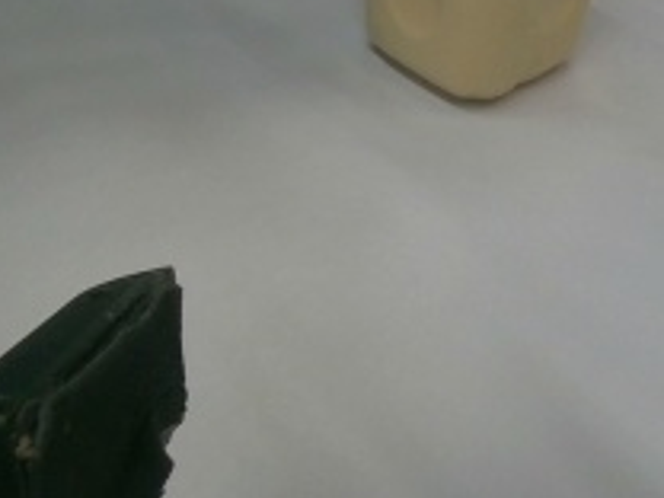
Of the spot at (659, 355) and the spot at (110, 244), the shallower in depth is the spot at (659, 355).
The spot at (662, 448) appears at a camera distance of eight inches.
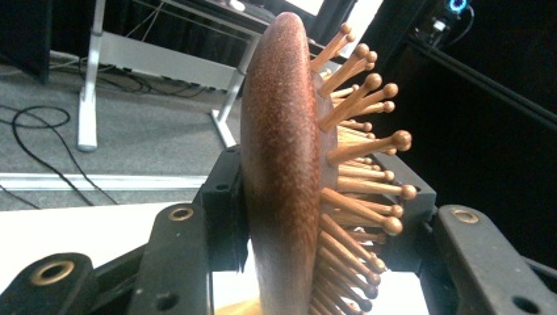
Of the spot at (82, 156) and the spot at (301, 139), the shallower in depth is the spot at (301, 139).
The spot at (269, 205) appears at a camera distance of three inches.
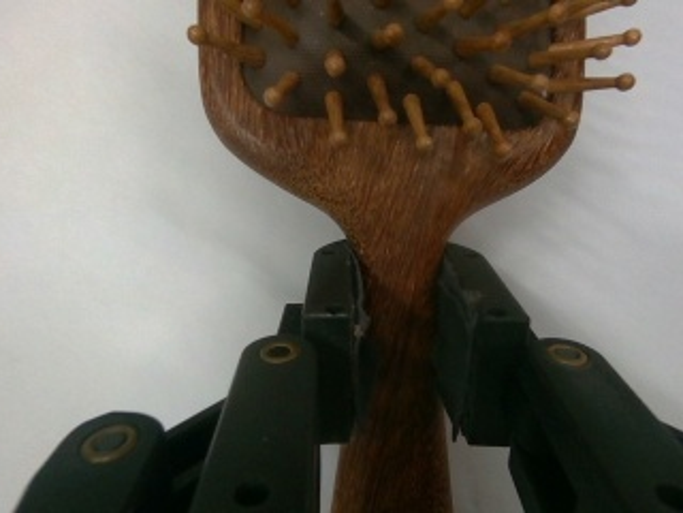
Of the spot at (310, 110) and the spot at (483, 223), the shallower in depth is the spot at (310, 110).
The spot at (470, 372) appears at a camera distance of three inches.
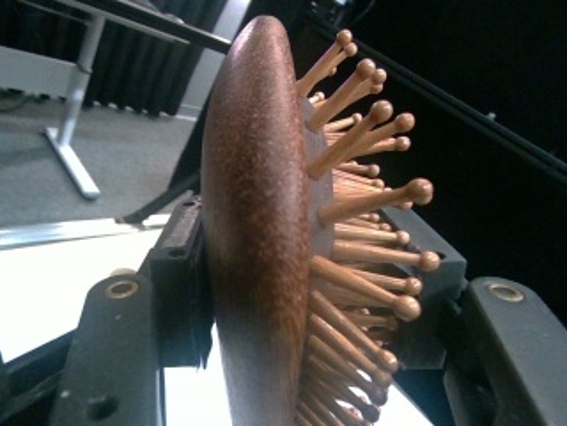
Of the spot at (332, 362) and the spot at (162, 63), the shallower in depth is the spot at (332, 362).
The spot at (68, 75) appears at a camera distance of fifty-eight inches.
